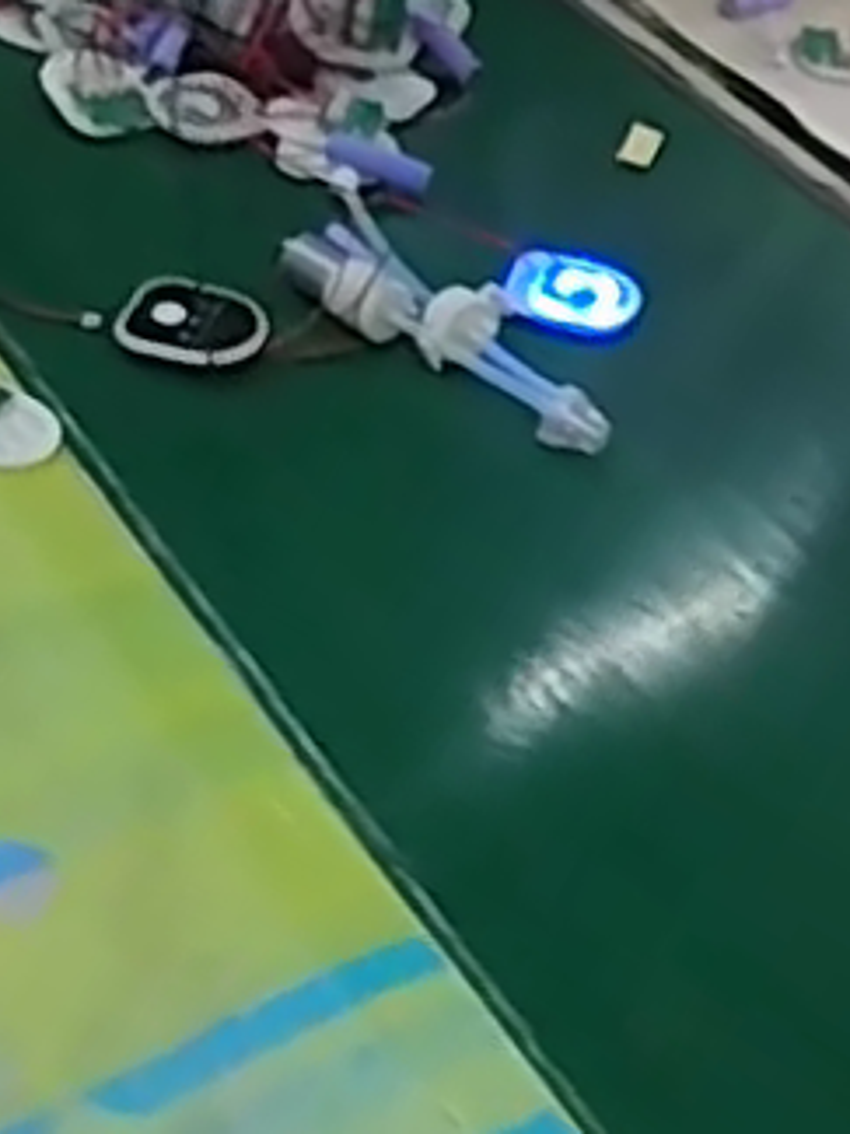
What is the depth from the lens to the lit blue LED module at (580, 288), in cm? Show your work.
Opposite edges: (504, 273), (639, 315)
Actual size parallel to the image plane ~ 6.2 cm
Size in pixels = sqrt((639 - 504)**2 + (315 - 273)**2) = 141 px
Focal length ~ 1980 px
Depth = focal length * actual size / size in pixels = 1980 * 6.2 / 141 = 87.1 cm
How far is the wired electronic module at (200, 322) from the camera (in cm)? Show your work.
Opposite edges: (118, 310), (268, 341)
Actual size parallel to the image plane ~ 6.3 cm
Size in pixels = sqrt((268 - 118)**2 + (341 - 310)**2) = 153 px
Depth = focal length * actual size / size in pixels = 1980 * 6.3 / 153 = 81.5 cm
